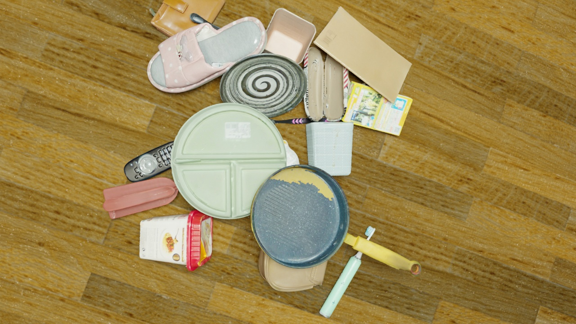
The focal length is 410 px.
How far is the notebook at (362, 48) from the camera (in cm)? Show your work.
Endpoints: (326, 24), (403, 83)
Real span ≈ 20.9 cm
Span in the image = sqrt((403 - 326)^2 + (83 - 24)^2) = 97 px
Distance from the camera = focal length * real span / span in the image = 410 * 20.9 / 97 = 88.3 cm
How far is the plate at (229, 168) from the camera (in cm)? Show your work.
Endpoints: (171, 162), (286, 162)
Real span ≈ 22.5 cm
Span in the image = 286 - 171 = 115 px
Distance from the camera = focal length * real span / span in the image = 410 * 22.5 / 115 = 80.2 cm
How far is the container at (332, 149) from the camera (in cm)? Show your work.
Endpoints: (332, 122), (332, 176)
Real span ≈ 11.5 cm
Span in the image = 176 - 122 = 54 px
Distance from the camera = focal length * real span / span in the image = 410 * 11.5 / 54 = 87.3 cm
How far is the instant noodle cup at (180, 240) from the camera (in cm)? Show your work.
Endpoints: (139, 241), (212, 241)
Real span ≈ 14.7 cm
Span in the image = 212 - 139 = 73 px
Distance from the camera = focal length * real span / span in the image = 410 * 14.7 / 73 = 82.6 cm
